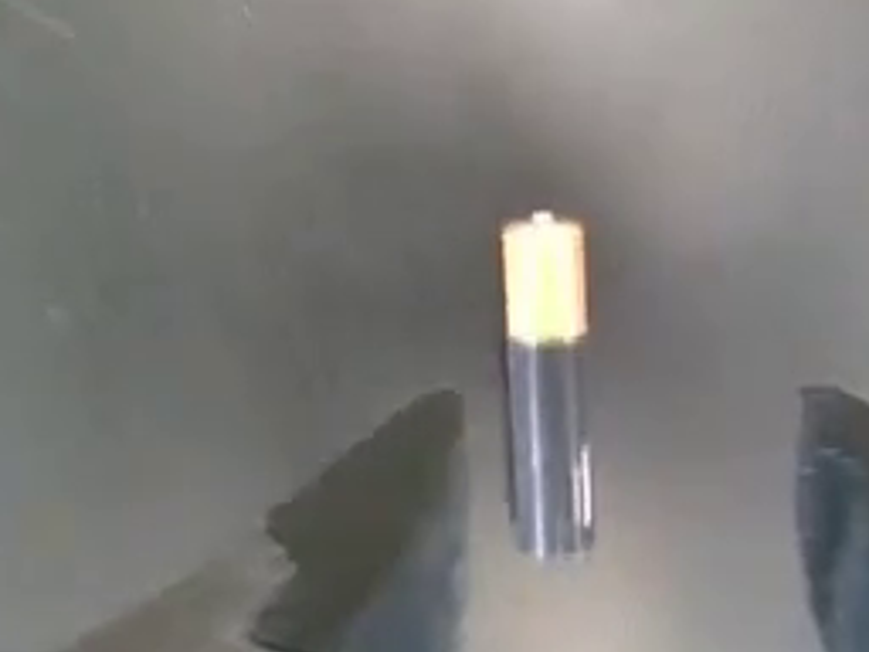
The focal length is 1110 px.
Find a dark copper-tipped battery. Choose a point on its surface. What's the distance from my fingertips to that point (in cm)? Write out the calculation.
Where the fingertips would meet: at (628, 437), depth ≈ 10.9 cm
Dark copper-tipped battery: at (551, 388), depth ≈ 14.9 cm
Ahead = object depth - fingertip depth = 14.9 - 10.9 = 4.0 cm
Right of the fingertips ≈ -0.7 cm
Down from the fingertips ≈ 0.0 cm
Total distance = √(ahead² + right² + down²) = √(4.0² + (-0.7)² + 0.0²) = 4.1 cm
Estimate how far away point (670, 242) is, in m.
0.154
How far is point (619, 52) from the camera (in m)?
0.152
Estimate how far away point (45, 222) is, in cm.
14.6
